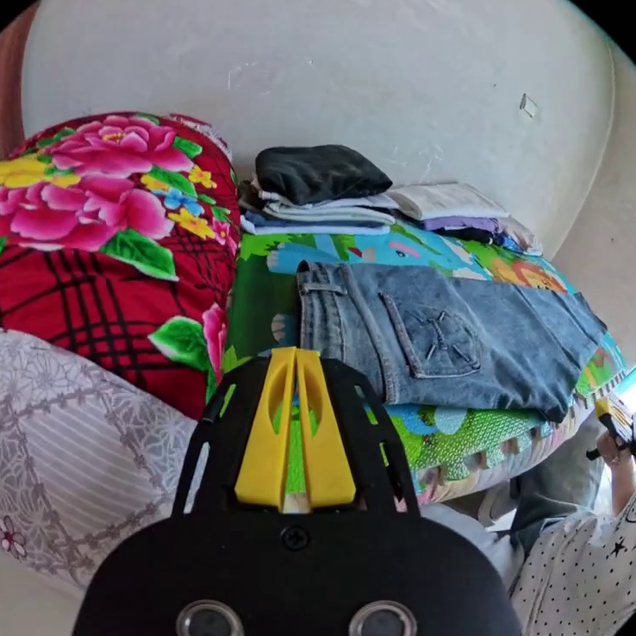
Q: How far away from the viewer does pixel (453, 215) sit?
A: 85.2 centimetres.
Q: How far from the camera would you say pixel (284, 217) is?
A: The depth is 63.7 centimetres.
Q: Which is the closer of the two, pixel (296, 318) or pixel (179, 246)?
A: It looks like pixel (179, 246) is nearer.
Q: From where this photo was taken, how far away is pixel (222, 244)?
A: Somewhere near 42.1 centimetres.
